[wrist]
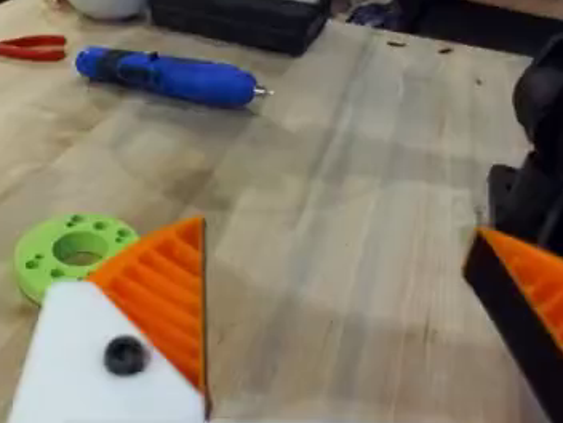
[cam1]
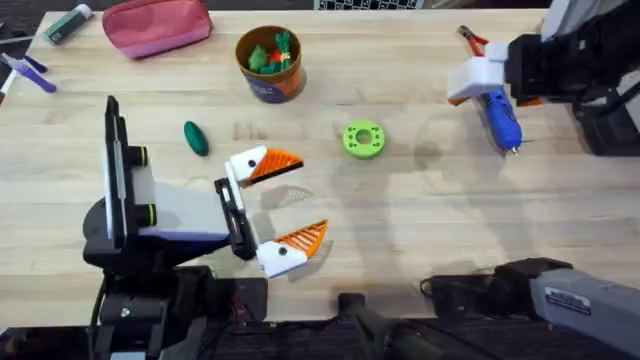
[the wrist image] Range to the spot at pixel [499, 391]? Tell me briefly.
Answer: About 378 mm.
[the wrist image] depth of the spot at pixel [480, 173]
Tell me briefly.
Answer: I'd say 602 mm.
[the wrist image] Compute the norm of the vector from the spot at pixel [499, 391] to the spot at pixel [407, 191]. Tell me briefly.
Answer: Around 220 mm, point to point.
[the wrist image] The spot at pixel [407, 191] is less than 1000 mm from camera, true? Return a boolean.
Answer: true
